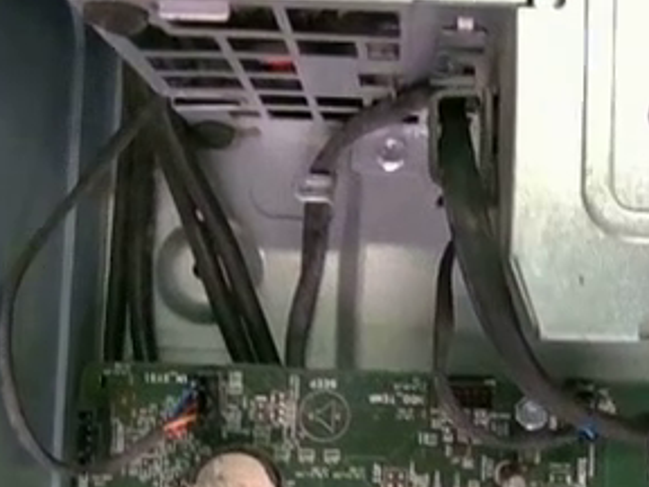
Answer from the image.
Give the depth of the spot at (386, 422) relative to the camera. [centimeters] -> ~21.6 centimeters.
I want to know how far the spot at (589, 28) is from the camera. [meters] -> ~0.140 meters.
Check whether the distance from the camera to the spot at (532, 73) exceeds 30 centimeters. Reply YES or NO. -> NO.
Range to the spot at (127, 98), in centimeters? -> ~22.4 centimeters.
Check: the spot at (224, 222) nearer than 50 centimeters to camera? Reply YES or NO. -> YES.
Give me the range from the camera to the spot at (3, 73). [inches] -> ~7.3 inches.
